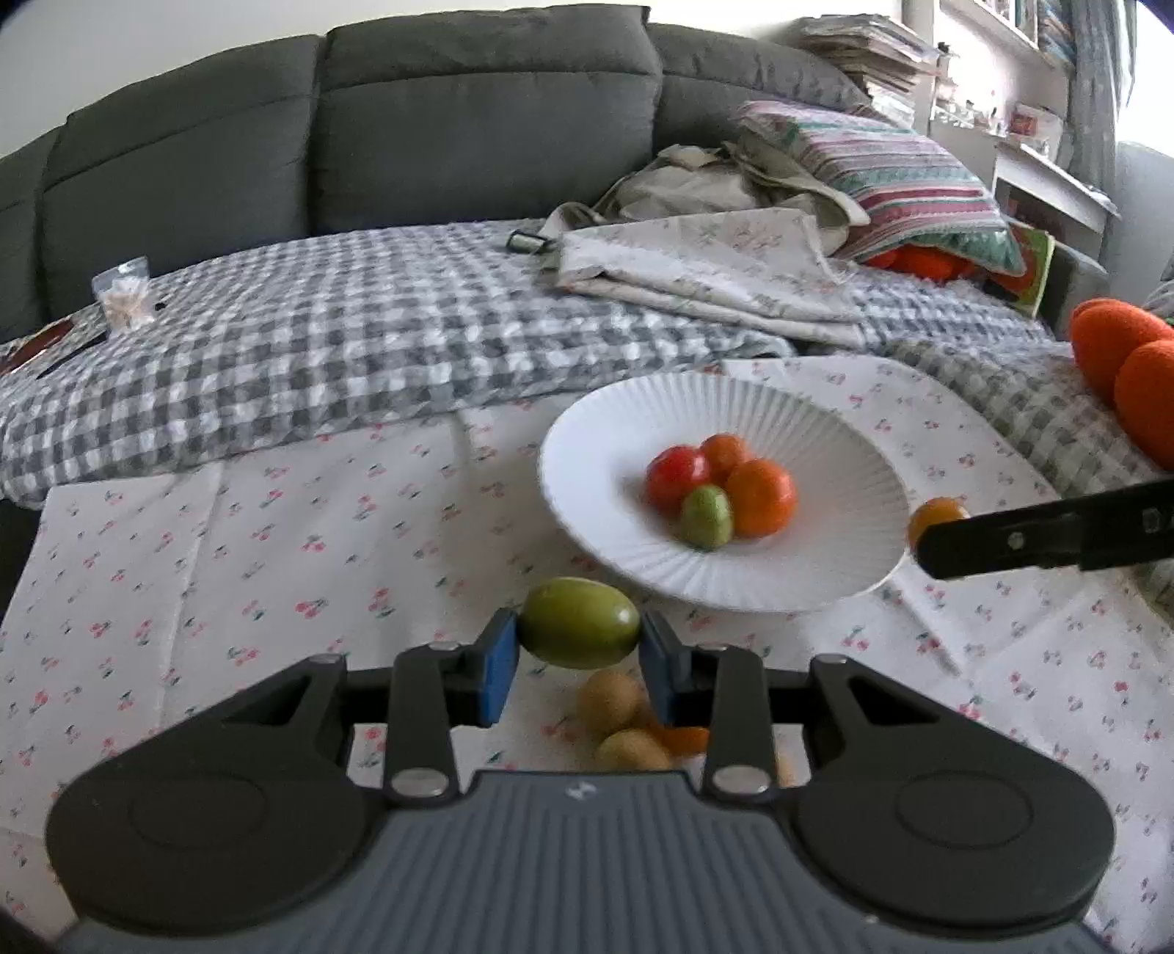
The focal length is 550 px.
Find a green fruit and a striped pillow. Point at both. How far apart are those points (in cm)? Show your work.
Green fruit: pixel (577, 624), depth ≈ 13.4 cm
Striped pillow: pixel (919, 197), depth ≈ 52.8 cm
Offset across the image ≈ 60.2 cm
Depth offset = 52.8 - 13.4 = 39.4 cm
Total distance = sqrt(offset across the image^2 + depth offset^2) = sqrt(60.2^2 + 39.4^2) = 71.9 cm
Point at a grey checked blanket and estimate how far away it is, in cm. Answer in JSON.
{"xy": [271, 346], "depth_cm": 36.8}
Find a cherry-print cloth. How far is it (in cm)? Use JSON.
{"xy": [161, 594], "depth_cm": 25.0}
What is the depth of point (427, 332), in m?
0.398
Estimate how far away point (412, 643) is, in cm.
24.1
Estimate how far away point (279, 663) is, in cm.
22.8
